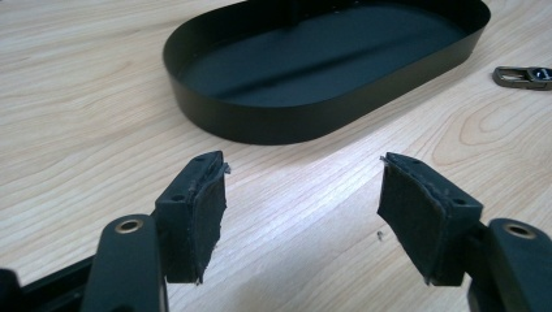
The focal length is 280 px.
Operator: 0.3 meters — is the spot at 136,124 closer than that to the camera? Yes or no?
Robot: yes
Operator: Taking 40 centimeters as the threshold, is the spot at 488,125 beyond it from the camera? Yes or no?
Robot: no
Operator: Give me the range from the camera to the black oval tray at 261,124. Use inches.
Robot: 6.5 inches from the camera.
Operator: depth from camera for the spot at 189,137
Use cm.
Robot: Maybe 18.2 centimeters.
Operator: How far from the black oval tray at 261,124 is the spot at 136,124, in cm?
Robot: They're about 9.0 centimeters apart.
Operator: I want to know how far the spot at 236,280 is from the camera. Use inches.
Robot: The camera is 4.9 inches from the spot at 236,280.
